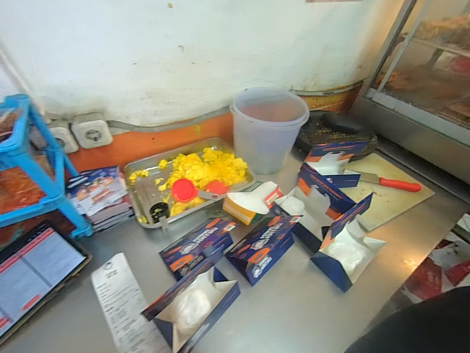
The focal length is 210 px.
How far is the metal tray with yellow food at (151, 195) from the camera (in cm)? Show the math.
Endpoints: (134, 214), (252, 172)
Real size ≈ 43.6 cm
Size in the image = √((252 − 134)² + (214 − 172)²) = 125 px
Distance = focal length × real size / size in the image = 210 × 43.6 / 125 = 73.2 cm
